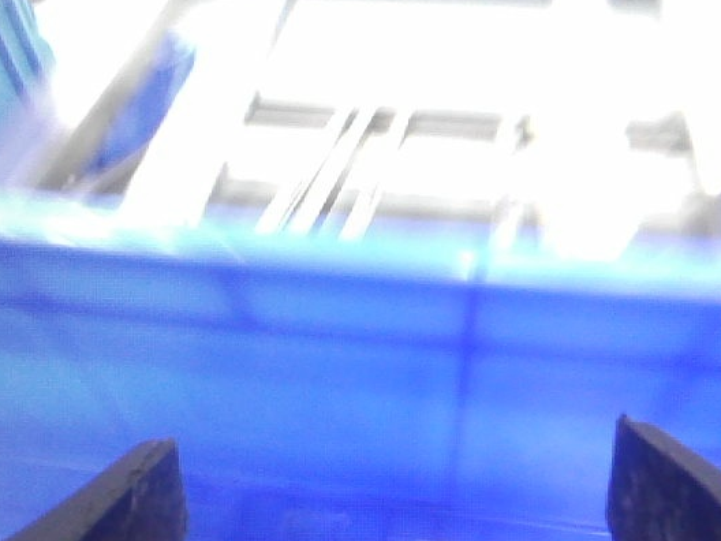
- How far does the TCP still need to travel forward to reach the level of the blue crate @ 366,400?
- Around 13.2 cm
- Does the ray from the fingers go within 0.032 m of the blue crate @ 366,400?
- No
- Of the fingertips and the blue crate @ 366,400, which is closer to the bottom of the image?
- The fingertips
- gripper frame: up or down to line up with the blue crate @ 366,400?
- Down
